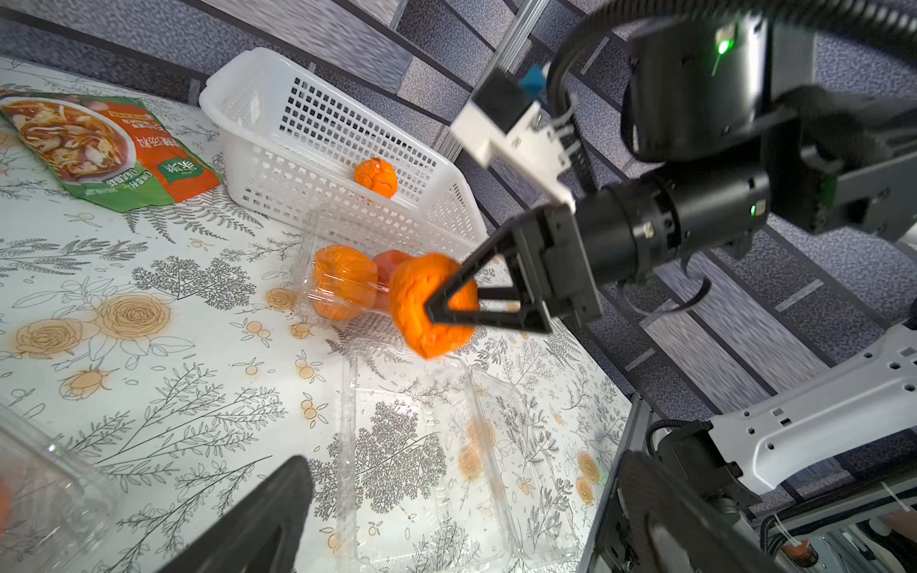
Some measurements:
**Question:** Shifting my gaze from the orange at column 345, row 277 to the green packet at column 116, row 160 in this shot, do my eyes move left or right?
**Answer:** left

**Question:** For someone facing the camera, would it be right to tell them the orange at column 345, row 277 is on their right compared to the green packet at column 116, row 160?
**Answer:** no

